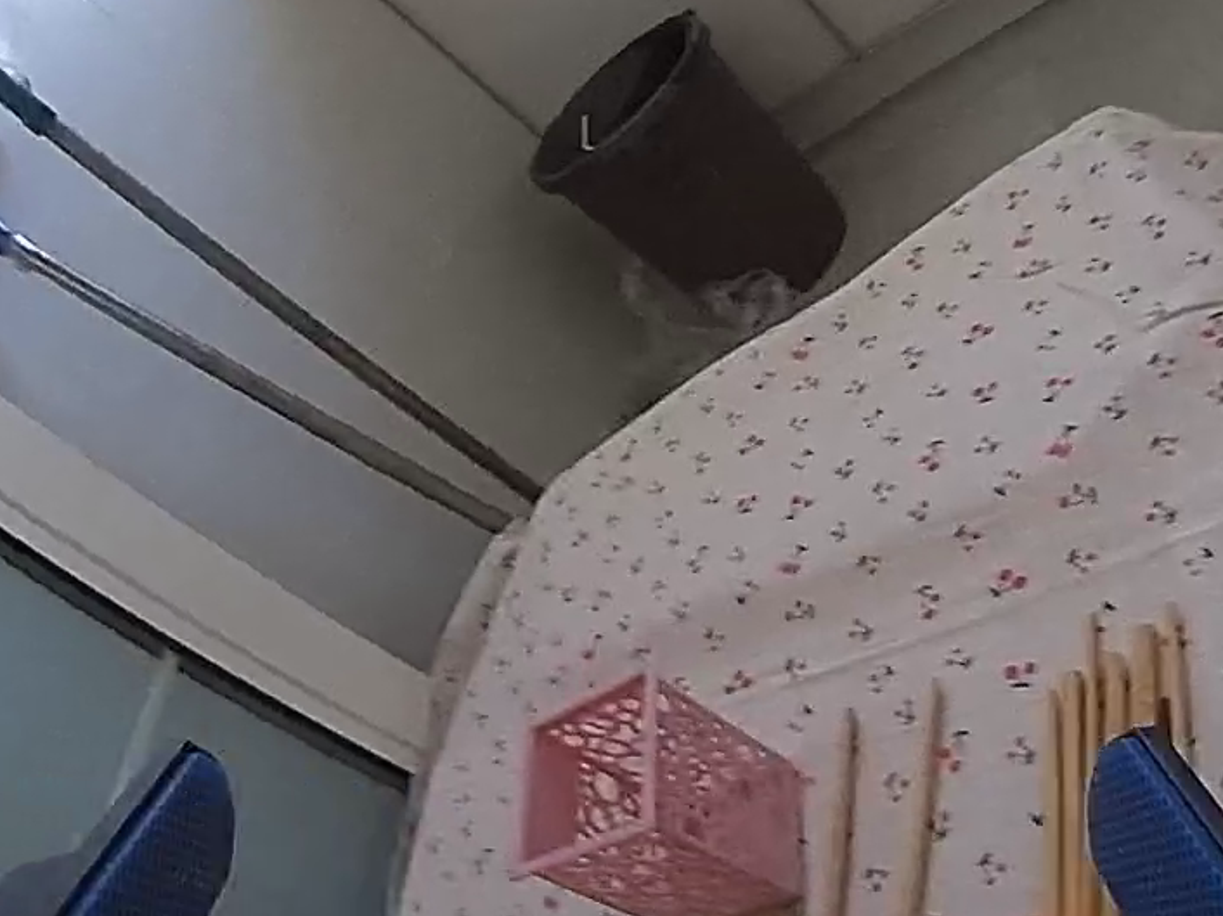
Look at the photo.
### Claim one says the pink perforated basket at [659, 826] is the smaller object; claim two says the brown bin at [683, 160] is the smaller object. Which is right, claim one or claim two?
claim one

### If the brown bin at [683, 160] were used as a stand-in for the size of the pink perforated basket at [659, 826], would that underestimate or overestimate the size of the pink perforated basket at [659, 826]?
overestimate

